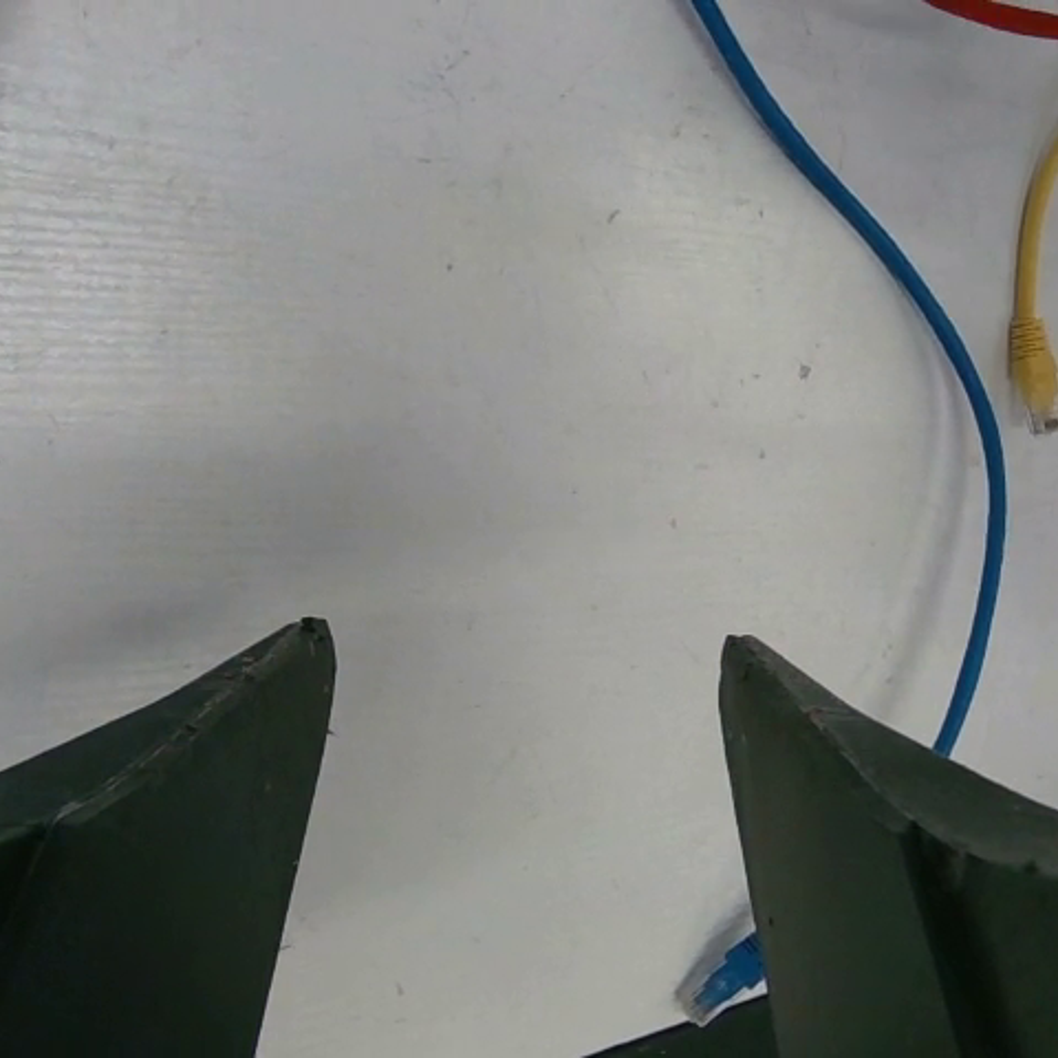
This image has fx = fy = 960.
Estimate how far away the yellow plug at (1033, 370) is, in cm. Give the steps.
True size: about 4.5 cm
Endpoints: (1026, 319), (1042, 432)
Size in pixels = sqrt((1042 - 1026)^2 + (432 - 319)^2) = 114 px
Distance from the camera = focal length * true size / size in pixels = 960 * 4.5 / 114 = 37.9 cm
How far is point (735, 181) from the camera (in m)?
0.288
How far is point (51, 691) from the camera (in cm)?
21.6
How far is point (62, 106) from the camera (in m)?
0.201
